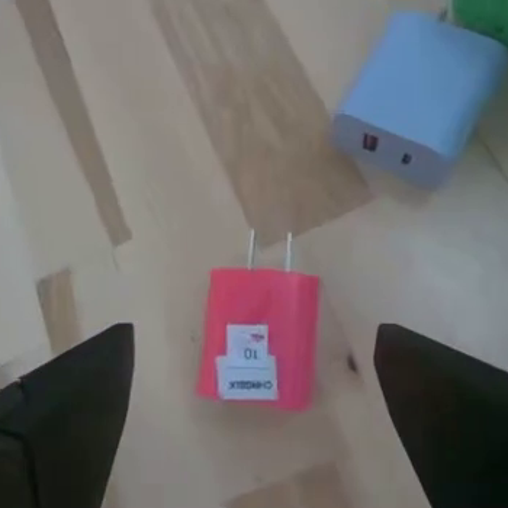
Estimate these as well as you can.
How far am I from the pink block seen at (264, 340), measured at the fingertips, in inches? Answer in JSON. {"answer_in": 0.9}
